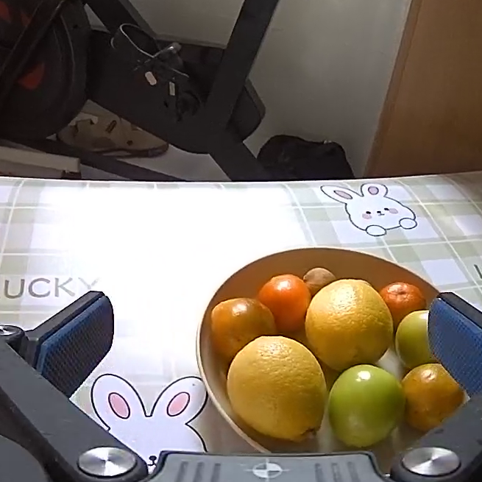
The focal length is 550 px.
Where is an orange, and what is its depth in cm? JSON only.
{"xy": [236, 321], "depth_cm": 32.5}
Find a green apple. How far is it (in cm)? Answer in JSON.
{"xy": [367, 398], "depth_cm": 28.4}
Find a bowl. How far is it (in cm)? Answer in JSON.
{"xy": [355, 265], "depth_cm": 40.8}
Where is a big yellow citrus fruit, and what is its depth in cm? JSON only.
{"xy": [277, 391], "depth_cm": 27.2}
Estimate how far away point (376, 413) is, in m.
0.282
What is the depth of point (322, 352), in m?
0.320
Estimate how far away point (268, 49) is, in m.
1.350
